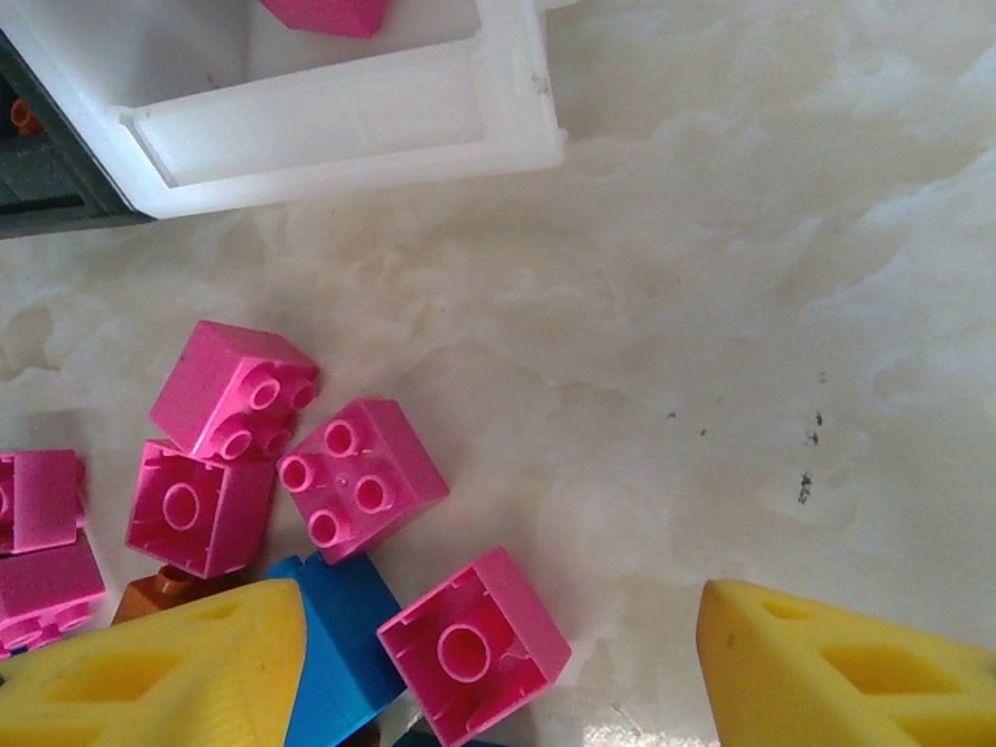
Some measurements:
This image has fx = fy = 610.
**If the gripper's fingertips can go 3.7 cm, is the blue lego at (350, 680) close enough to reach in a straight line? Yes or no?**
No

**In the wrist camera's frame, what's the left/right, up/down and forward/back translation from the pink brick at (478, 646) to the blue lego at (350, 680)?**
Left by 2.9 cm, then down by 0.7 cm, then back by 0.3 cm

